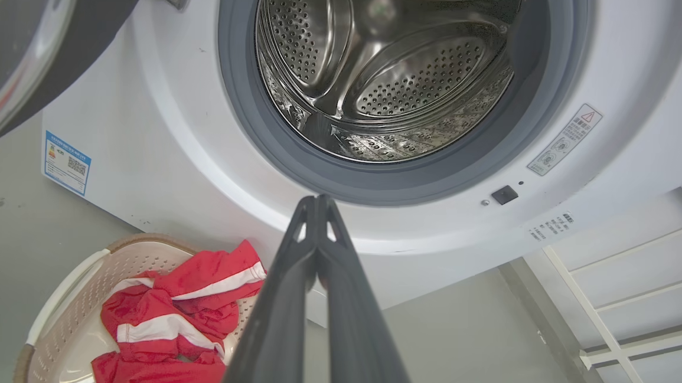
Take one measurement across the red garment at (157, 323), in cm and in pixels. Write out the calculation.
Actual span: about 18.8 cm
Endpoints: (106, 301), (223, 351)
Apparent span = sqrt((223 - 106)^2 + (351 - 301)^2) = 127 px
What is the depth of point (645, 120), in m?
0.25
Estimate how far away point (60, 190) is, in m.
0.47
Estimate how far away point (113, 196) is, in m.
0.46
